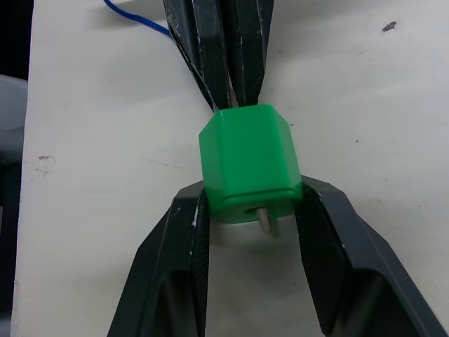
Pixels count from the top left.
Along the camera's viewing axis, the green block is 77 mm out.
The span of the green block from edge to edge is 30 mm.
